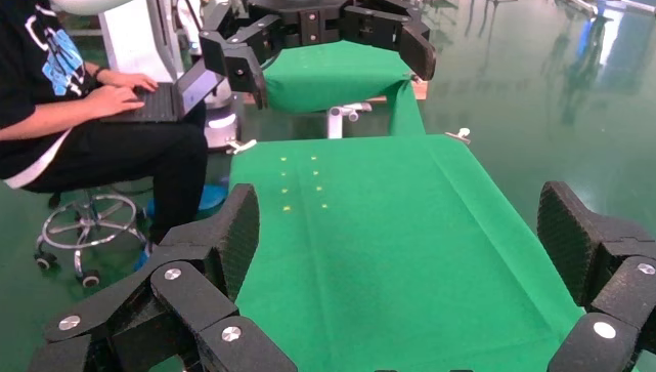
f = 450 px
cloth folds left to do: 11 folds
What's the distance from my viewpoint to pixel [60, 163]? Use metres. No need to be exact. 1.17
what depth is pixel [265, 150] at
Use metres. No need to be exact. 1.08
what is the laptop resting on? the person's lap
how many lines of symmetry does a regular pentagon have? five lines
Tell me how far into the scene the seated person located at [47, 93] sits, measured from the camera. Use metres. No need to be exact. 1.16
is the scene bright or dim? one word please bright
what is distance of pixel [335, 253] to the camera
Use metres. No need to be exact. 0.78
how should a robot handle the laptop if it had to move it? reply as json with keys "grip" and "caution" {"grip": "close it first, then hold it flat by the base", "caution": "wait until the person has stopped using it and don't squeeze the screen"}
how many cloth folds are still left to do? there are 11 folds left to do.
